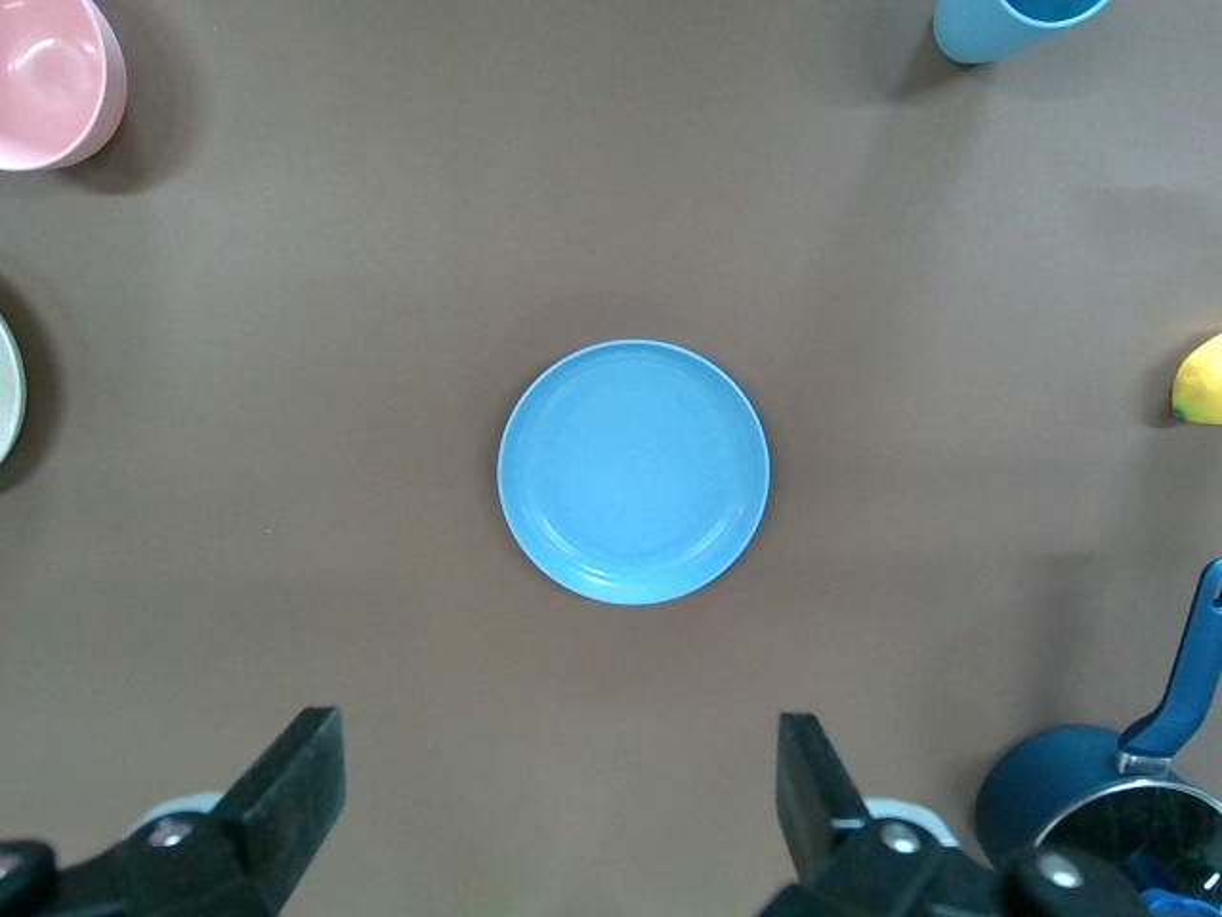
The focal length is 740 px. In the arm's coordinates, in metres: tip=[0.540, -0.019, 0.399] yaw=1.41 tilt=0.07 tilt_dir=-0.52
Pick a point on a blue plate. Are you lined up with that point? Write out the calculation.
Blue plate: pixel (634, 449)
Spot straight below the gripper: (608, 447)
Error right in the picture ~ 0.020 m
Error up in the picture ~ -0.003 m
Picture right, in the arm's axes = (cos(yaw), sin(yaw)) = (cos(1.41), sin(1.41)) = (0.160, 0.987)
Picture up, in the arm's axes = (-sin(yaw), cos(yaw)) = (-0.987, 0.160)
Move = error right * picture right + error up * picture up = 0.020 * (0.160, 0.987) + (-0.003) * (-0.987, 0.160) = (0.006, 0.019) m
New position = tip + move = (0.540, -0.019) + (0.006, 0.019) = (0.546, 0.000) m
Distance to move = sqrt(0.006**2 + 0.019**2) = 0.01992 m
Lined up (within 0.02 m)? 0.01992 < 0.02, so yes
